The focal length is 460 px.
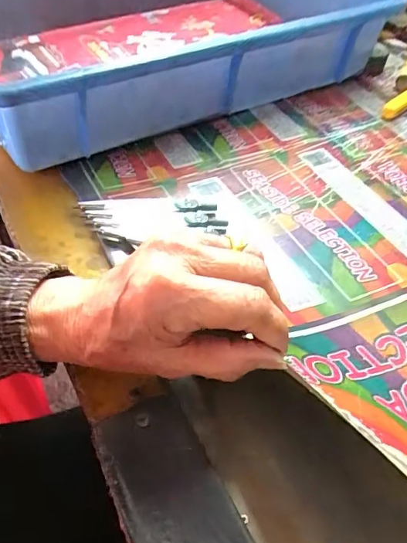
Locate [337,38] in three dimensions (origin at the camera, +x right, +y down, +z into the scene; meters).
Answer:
(0.124, -0.216, 0.477)

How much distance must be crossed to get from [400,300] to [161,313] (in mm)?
207

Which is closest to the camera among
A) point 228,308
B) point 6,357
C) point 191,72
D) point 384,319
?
point 228,308

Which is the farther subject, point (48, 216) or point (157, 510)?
point (48, 216)

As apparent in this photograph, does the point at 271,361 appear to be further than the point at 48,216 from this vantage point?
No

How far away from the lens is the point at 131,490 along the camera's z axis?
21.3 cm

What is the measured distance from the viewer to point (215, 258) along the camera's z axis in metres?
0.214

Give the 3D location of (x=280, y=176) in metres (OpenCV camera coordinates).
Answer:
(0.066, -0.080, 0.423)

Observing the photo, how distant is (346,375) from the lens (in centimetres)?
27.0

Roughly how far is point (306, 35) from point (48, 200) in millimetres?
270

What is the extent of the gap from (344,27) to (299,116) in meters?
0.082

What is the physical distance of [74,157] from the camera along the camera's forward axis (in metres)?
0.408

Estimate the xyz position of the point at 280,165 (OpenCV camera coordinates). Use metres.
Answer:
(0.067, -0.091, 0.432)

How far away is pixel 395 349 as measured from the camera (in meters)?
0.302

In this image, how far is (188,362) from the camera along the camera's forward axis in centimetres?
21.8

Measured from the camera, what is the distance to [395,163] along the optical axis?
1.472 ft

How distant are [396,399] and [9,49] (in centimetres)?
54.4

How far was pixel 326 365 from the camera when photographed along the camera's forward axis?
272 mm

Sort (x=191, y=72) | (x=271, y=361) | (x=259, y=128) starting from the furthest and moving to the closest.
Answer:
(x=259, y=128) → (x=191, y=72) → (x=271, y=361)

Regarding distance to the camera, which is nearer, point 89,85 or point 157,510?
point 157,510

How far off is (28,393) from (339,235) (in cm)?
60.1

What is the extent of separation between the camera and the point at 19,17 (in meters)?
0.586

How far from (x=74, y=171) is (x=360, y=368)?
27.4 centimetres
